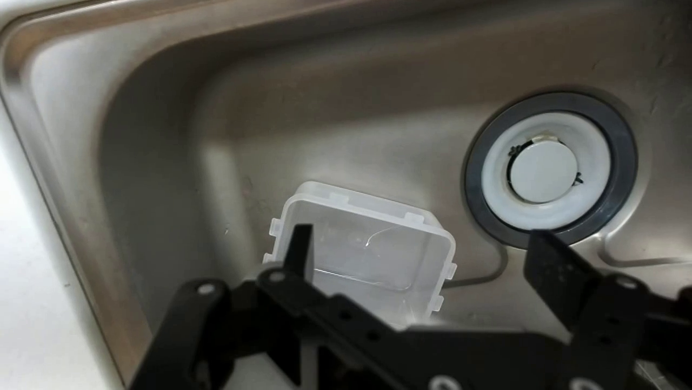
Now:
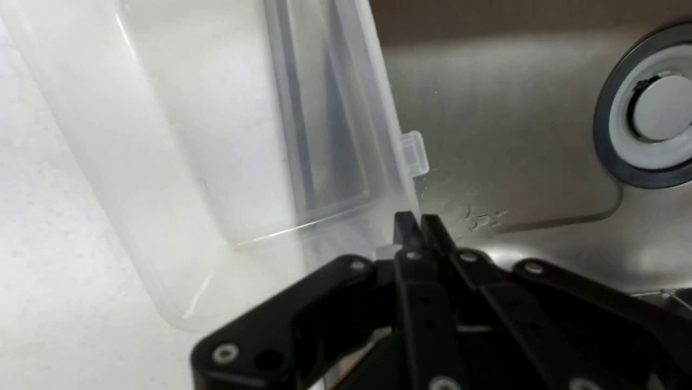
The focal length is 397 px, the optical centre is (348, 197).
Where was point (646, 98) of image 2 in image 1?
[521, 163]
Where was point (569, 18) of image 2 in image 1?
[414, 99]
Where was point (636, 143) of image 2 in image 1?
[519, 205]
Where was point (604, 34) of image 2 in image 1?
[454, 112]
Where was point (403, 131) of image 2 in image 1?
[274, 206]
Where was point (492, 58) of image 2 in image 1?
[346, 139]
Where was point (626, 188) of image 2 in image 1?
[509, 250]
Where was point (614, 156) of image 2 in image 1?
[494, 220]
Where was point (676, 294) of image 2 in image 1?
hidden
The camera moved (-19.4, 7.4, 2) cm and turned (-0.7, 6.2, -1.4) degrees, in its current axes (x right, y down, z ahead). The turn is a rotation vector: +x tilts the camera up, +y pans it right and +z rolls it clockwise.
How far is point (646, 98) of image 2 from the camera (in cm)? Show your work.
In image 1: (521, 163)
Lens distortion: small
Without the rotation = (521, 163) rotated by (0.7, -6.2, 1.4) degrees = (473, 163)
Parallax in x = 473 - 646 = -173 px
Pixels from centre = 473 - 348 = 125 px
Depth = (focal length * move right - pixels from centre * move ahead) / parallax = (397 * (-19.4) - 125 * 2) / (-173) = (-7701.8 - 250) / (-173) = -7951.8 / (-173) = 46.0 cm
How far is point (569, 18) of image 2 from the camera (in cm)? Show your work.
In image 1: (414, 99)
Lens distortion: small
Without the rotation = (414, 99) rotated by (0.7, -6.2, 1.4) degrees = (373, 96)
Parallax in x = 373 - 569 = -196 px
Pixels from centre = 373 - 348 = 25 px
Depth = (focal length * move right - pixels from centre * move ahead) / parallax = (397 * (-19.4) - 25 * 2) / (-196) = (-7701.8 - 50) / (-196) = -7751.8 / (-196) = 39.6 cm
